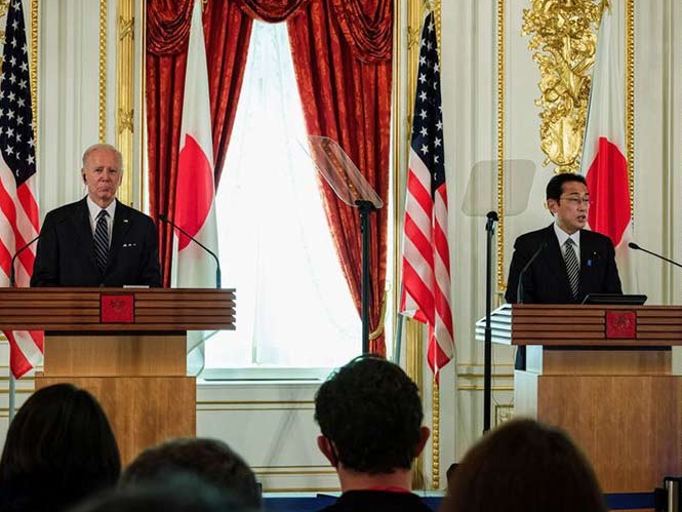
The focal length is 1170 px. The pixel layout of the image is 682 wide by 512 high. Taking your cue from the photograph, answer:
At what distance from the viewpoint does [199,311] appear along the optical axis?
483cm

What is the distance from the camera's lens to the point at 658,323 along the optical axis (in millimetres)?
5145

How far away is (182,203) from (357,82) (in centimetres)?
144

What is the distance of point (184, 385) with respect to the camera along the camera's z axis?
15.9 feet

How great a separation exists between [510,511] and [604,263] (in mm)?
4831

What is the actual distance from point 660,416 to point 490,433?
13.2ft

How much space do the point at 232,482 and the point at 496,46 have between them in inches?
250

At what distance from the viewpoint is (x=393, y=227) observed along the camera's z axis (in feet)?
24.2

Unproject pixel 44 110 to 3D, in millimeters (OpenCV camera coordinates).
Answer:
(-1796, -883, 7050)

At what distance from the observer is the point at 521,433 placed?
1371 millimetres

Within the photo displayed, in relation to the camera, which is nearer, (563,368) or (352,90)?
(563,368)

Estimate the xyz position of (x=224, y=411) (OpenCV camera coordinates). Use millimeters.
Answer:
(-725, 966, 7204)

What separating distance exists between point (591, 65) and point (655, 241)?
122 centimetres

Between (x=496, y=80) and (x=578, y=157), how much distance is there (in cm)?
73

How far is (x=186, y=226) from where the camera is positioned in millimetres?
6751

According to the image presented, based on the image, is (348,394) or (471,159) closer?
(348,394)

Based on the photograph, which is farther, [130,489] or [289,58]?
[289,58]

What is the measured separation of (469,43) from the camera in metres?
7.50

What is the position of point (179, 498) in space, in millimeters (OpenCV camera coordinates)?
(-79, 119, 573)

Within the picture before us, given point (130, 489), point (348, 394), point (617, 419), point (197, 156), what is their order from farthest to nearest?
point (197, 156)
point (617, 419)
point (348, 394)
point (130, 489)

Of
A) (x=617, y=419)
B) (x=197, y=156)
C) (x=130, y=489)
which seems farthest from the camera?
(x=197, y=156)

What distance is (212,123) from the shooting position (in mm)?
7265

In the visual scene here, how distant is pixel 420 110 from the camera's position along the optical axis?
698 cm
